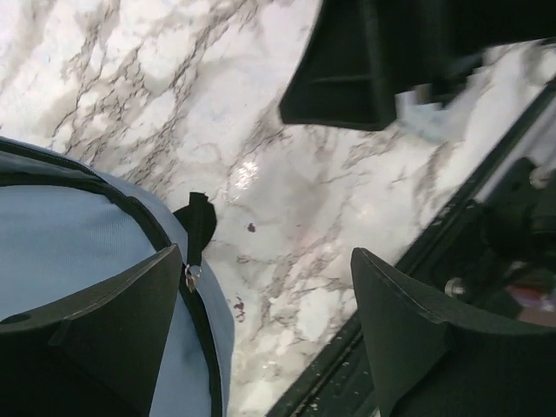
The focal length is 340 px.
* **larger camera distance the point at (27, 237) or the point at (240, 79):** point at (240, 79)
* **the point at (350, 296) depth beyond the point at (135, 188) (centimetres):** 7.6
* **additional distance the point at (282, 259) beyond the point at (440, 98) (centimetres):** 20.6
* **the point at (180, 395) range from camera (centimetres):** 21.6
